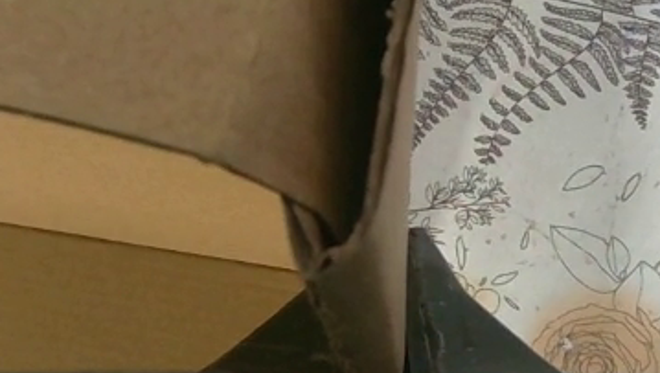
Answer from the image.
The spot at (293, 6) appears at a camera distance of 6.2 cm.
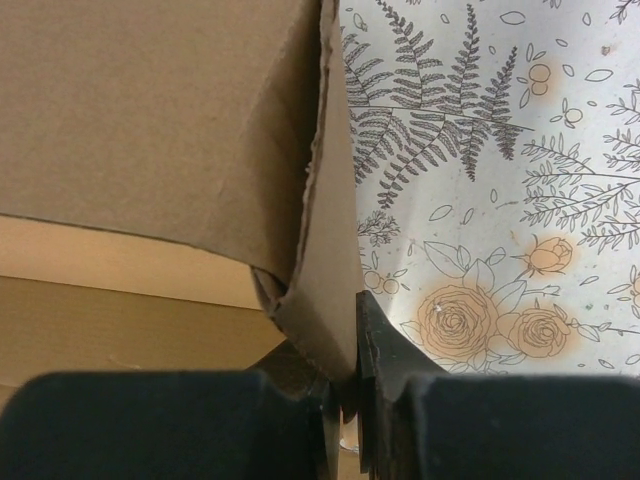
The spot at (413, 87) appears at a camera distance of 20.4 cm.
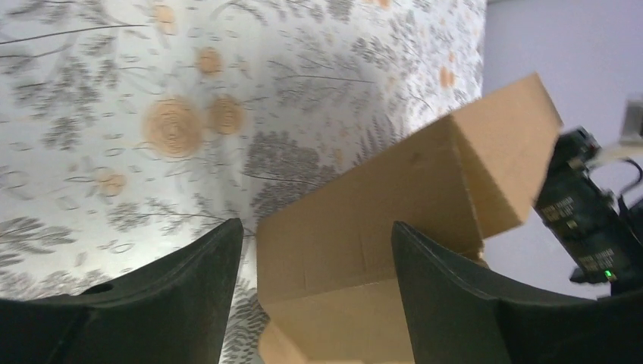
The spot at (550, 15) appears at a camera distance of 71.6 cm.
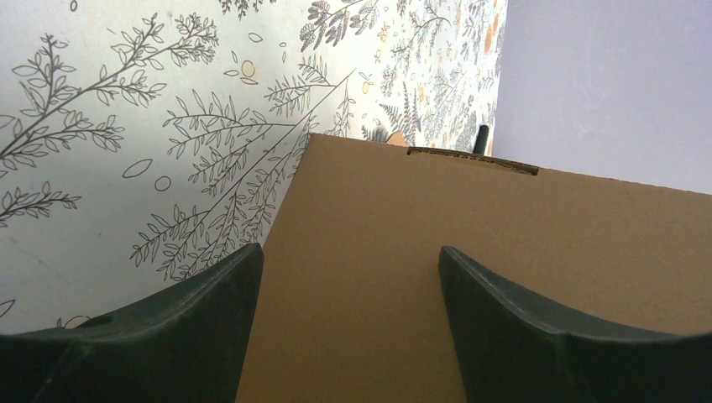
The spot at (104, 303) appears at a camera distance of 12.6 cm.
